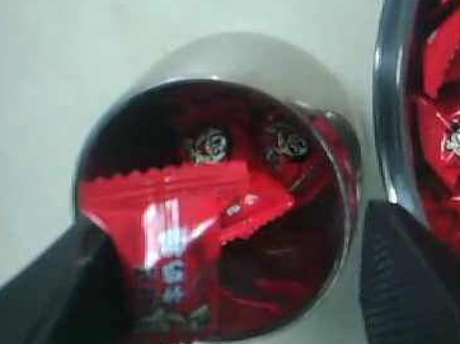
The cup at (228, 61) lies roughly 0.06 metres from the fingertips.
